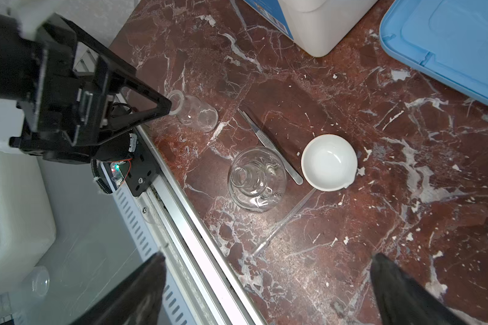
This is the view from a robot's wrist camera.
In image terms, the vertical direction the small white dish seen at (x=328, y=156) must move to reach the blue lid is up.
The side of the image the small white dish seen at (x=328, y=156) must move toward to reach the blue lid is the right.
